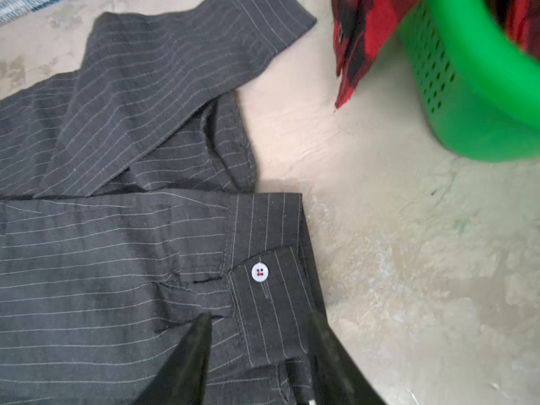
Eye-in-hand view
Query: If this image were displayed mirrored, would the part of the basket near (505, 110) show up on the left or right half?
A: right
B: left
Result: B
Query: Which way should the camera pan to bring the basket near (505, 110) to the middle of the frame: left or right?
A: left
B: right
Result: B
